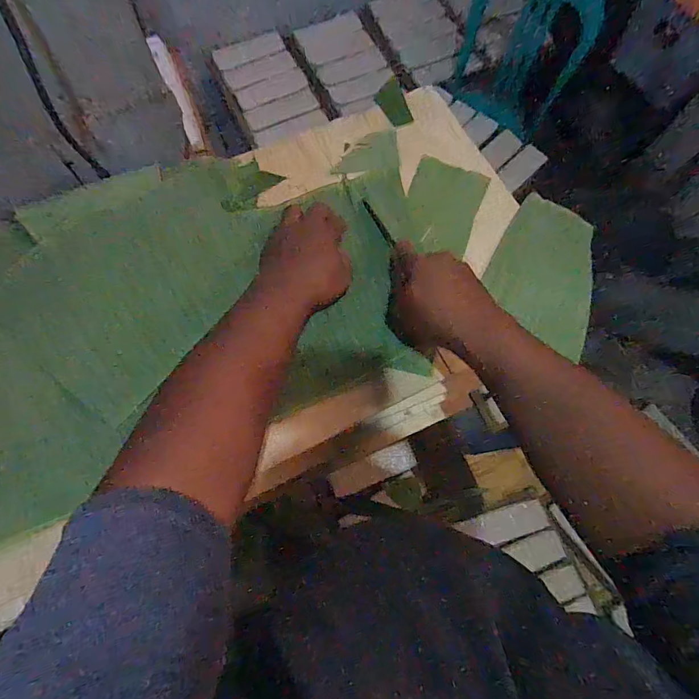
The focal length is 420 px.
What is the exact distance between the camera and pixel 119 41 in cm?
47.2

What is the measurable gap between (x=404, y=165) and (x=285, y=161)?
16.2 centimetres

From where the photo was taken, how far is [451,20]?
1.820ft

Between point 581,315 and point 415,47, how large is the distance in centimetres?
43.7

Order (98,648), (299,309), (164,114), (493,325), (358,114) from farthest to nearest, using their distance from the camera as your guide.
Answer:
1. (358,114)
2. (164,114)
3. (299,309)
4. (493,325)
5. (98,648)

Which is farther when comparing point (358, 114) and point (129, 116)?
point (358, 114)

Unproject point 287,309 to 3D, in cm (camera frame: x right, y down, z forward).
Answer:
(-7.0, -4.4, 46.9)

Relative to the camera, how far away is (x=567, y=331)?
19.72 inches

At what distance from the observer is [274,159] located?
0.566 m

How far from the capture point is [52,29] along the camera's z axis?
419mm

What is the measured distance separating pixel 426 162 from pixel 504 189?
11.3cm

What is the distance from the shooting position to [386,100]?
23.87 inches

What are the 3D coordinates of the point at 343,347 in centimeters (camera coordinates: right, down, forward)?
(-0.7, -0.2, 48.0)

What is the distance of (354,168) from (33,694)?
1.869ft

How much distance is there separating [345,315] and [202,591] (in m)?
0.312

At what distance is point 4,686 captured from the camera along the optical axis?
0.541ft

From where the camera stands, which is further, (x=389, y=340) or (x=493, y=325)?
(x=389, y=340)

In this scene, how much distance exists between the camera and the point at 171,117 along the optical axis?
54.6 centimetres

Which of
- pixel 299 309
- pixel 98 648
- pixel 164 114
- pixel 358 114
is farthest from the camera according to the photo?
pixel 358 114

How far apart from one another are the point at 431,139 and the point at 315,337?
13.24 inches

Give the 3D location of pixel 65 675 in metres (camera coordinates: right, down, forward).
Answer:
(-0.125, 0.143, 0.183)

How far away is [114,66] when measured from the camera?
1.572ft

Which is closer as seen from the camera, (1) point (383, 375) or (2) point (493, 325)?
(2) point (493, 325)
